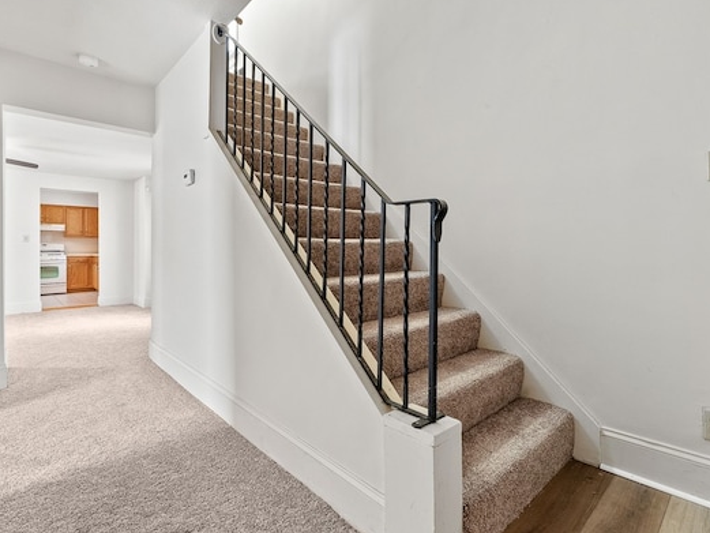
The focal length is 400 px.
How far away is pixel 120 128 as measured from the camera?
10.0 ft

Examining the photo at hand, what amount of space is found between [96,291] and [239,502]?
8725 millimetres

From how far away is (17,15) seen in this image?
2216mm

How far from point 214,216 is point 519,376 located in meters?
1.86

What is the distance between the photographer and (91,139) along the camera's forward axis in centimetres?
417

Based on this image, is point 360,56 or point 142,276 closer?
point 360,56

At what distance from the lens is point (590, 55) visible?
1.82 meters

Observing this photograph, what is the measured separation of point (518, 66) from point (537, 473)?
6.07 ft

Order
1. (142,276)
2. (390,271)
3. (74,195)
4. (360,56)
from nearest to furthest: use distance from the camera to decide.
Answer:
1. (390,271)
2. (360,56)
3. (142,276)
4. (74,195)

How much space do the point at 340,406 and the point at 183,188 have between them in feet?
6.61

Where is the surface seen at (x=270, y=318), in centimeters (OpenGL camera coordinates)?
(-39, -24, -182)

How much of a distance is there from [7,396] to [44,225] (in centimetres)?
650

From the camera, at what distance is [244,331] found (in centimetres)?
203

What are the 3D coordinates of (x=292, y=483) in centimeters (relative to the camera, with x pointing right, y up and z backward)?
(-26, -89, -162)

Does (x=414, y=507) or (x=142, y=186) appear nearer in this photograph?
(x=414, y=507)

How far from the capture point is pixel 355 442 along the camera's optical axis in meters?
1.41

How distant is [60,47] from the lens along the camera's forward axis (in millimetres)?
2553

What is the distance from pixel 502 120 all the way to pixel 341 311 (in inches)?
53.3

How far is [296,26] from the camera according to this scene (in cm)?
356

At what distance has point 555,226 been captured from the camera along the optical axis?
1935mm

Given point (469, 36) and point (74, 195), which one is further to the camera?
point (74, 195)

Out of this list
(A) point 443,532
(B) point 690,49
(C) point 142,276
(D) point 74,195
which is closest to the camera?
(A) point 443,532

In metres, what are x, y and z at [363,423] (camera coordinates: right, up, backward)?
(0.02, -0.53, -1.37)
